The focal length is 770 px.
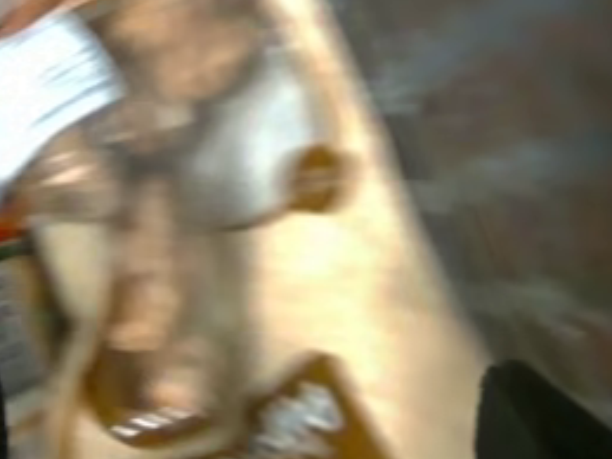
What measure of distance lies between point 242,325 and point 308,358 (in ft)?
0.081

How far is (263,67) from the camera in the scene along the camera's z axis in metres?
0.256

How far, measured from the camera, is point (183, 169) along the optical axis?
24.6cm

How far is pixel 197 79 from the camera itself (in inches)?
9.68

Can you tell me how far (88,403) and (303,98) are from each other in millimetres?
120

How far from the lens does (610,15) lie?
6.04 inches

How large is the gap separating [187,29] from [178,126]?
32mm

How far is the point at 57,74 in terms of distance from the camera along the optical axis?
226mm

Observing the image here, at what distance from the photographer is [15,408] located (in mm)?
223

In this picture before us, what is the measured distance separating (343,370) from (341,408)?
0.012 metres

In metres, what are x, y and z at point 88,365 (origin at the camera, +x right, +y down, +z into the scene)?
(-0.068, 0.042, 0.238)

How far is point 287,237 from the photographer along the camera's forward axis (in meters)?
0.258

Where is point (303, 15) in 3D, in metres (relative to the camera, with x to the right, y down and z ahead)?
(-0.001, -0.074, 0.260)

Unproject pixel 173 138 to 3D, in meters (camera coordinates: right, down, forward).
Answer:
(-0.043, -0.030, 0.244)

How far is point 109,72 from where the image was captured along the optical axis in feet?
0.765

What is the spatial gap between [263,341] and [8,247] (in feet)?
0.283

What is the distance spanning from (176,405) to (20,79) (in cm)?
11.2

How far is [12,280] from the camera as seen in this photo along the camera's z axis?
0.745ft
